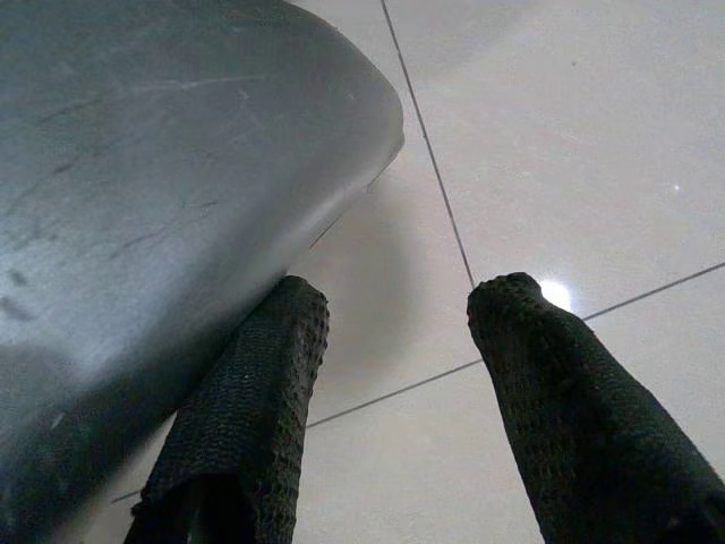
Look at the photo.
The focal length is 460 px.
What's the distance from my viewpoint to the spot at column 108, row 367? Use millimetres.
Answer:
The spot at column 108, row 367 has a depth from the camera of 63 millimeters.
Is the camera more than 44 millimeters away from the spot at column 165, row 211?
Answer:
Yes
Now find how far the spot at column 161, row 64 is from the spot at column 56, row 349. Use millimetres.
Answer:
The real-world distance between the spot at column 56, row 349 and the spot at column 161, row 64 is approximately 52 millimeters.
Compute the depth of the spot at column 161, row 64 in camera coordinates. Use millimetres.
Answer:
The distance from the camera to the spot at column 161, row 64 comes out to 81 millimeters.
